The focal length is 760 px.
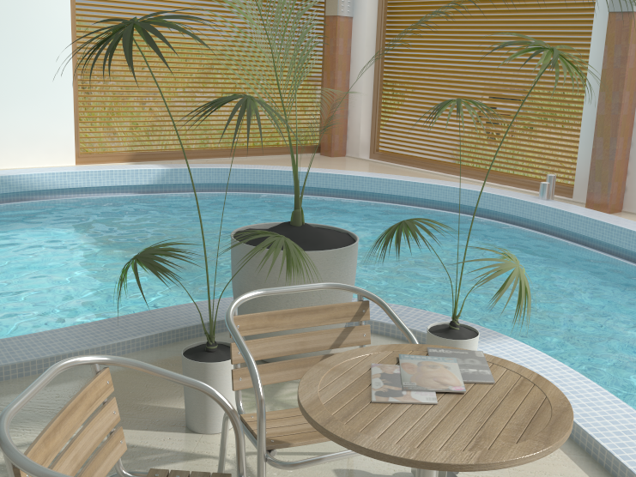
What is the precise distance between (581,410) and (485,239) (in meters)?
4.83

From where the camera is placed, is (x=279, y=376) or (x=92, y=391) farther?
(x=279, y=376)

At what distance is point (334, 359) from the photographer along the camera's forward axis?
216cm

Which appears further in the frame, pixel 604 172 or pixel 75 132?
pixel 75 132

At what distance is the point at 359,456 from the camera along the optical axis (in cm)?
305

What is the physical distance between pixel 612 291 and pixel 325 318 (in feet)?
14.3

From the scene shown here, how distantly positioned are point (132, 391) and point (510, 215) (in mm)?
6298

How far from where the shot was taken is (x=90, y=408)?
2.04 metres

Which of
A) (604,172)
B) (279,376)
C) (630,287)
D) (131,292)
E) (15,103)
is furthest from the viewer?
(15,103)

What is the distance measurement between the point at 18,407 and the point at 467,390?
110 centimetres

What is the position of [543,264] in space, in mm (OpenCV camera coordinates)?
(2144, 249, 7134)

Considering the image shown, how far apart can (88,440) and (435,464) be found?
93 centimetres

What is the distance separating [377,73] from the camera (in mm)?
11912

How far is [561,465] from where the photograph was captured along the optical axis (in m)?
3.02

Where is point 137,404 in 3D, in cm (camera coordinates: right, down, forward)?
(-80, 74, 344)

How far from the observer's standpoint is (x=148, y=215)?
8.55 m

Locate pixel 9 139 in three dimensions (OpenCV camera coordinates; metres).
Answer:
(-3.77, -1.21, 9.49)

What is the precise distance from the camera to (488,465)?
1.62 meters

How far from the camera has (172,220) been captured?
8.34 metres

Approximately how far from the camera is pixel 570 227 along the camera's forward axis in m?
8.04

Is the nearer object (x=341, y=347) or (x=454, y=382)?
(x=454, y=382)

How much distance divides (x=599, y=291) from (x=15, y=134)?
23.2 ft

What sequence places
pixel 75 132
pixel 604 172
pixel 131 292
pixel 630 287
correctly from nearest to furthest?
pixel 131 292
pixel 630 287
pixel 604 172
pixel 75 132
